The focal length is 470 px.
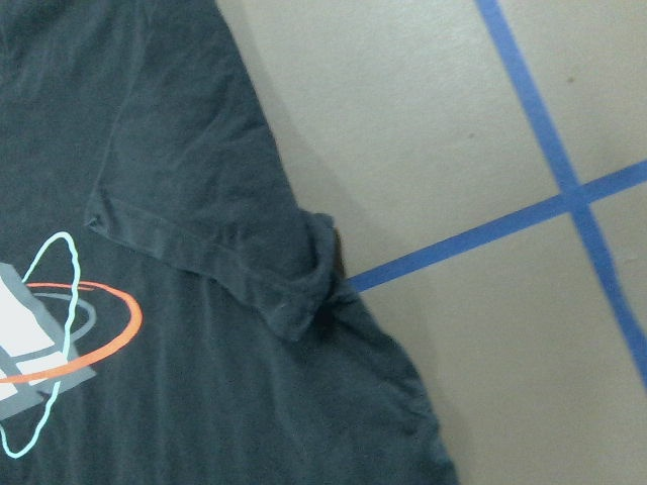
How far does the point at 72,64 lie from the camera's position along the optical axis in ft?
1.115

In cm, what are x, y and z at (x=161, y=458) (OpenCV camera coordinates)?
(-10.3, 13.7, 29.4)

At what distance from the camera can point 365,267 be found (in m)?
0.267

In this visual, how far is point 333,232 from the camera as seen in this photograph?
0.274 meters

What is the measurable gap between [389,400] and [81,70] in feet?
1.015

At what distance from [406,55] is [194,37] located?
0.460 ft

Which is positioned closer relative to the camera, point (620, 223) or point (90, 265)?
point (620, 223)

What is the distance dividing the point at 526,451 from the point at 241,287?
0.171 m

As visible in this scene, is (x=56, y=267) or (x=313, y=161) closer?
(x=313, y=161)

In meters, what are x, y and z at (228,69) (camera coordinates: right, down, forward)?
(-0.060, -0.107, 0.292)

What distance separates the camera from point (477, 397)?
24.5 cm

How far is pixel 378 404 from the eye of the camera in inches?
9.94

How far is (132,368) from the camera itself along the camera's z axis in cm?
30.7

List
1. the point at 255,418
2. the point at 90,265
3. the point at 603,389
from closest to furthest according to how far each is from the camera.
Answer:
the point at 603,389 → the point at 255,418 → the point at 90,265

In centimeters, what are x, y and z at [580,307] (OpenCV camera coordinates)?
(12.8, 3.3, 23.3)

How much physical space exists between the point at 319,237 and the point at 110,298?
16.2 cm

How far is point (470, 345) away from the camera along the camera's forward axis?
0.812 feet

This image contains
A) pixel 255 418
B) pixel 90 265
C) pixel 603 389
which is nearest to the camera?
pixel 603 389

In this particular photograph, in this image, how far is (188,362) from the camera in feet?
0.965

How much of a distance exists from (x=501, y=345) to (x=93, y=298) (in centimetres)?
26.3

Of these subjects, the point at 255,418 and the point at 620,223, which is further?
the point at 255,418

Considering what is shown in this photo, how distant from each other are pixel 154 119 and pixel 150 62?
0.142ft

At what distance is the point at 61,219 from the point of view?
0.333 m
